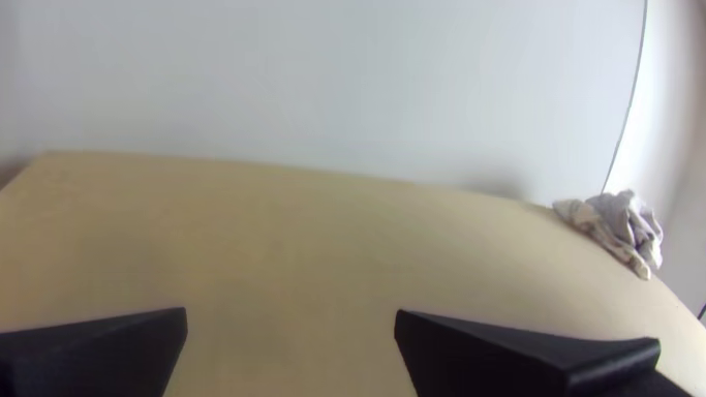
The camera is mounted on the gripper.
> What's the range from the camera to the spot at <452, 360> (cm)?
8
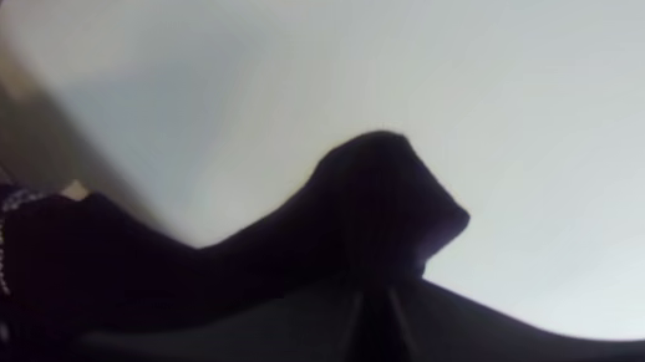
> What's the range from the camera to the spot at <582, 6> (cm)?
38
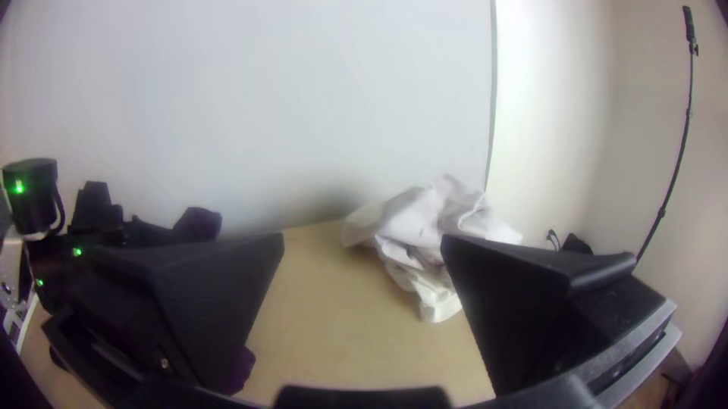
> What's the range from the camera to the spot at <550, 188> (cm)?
94
